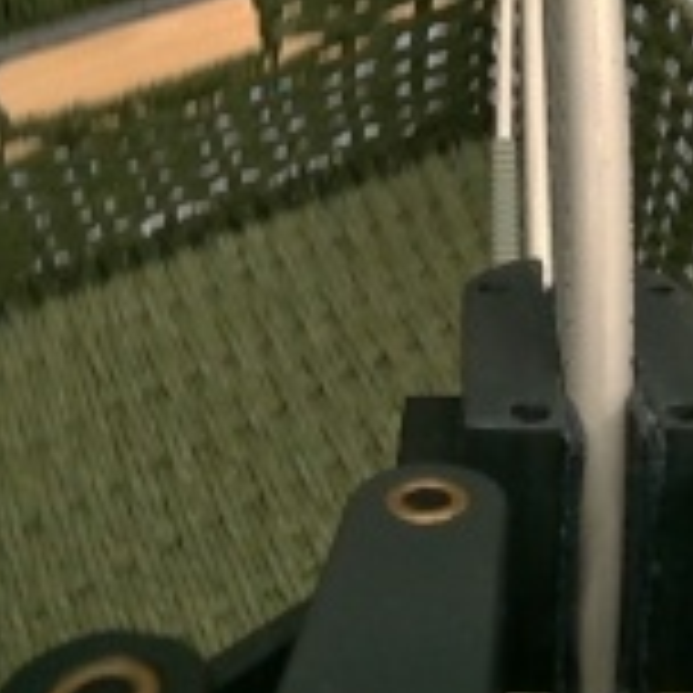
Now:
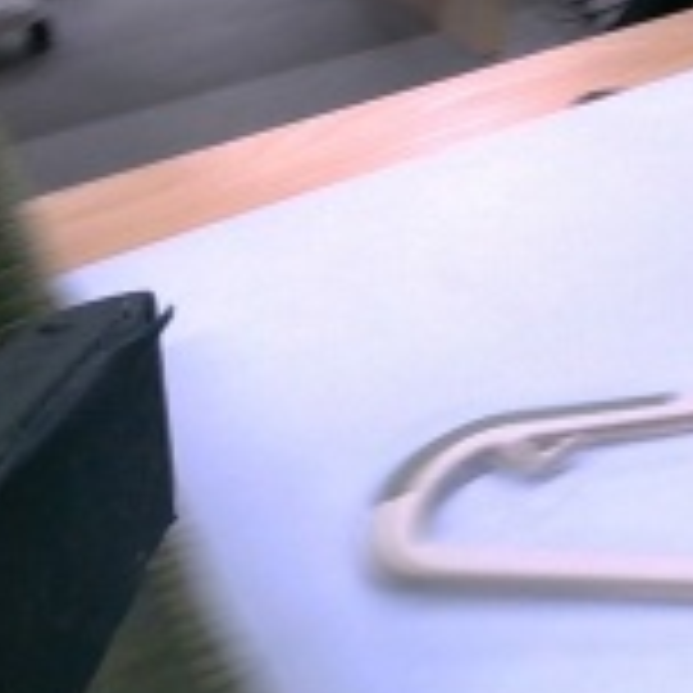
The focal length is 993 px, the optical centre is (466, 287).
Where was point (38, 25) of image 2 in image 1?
out of view
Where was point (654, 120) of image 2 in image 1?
out of view
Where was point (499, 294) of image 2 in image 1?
out of view
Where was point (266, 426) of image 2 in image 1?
out of view
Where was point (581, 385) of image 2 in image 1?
out of view
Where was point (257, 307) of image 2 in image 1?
hidden
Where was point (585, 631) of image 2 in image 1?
out of view
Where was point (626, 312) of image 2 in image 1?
out of view
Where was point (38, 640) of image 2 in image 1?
on the gripper
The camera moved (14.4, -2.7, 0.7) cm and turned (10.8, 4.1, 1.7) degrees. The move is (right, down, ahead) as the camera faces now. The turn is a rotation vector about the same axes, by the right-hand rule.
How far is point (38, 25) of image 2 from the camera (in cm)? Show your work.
Match in image 1: out of view, so can't triangulate
Estimated depth ≈ 186.4 cm
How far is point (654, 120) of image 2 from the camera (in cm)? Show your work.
Match in image 1: out of view, so can't triangulate
Estimated depth ≈ 57.7 cm
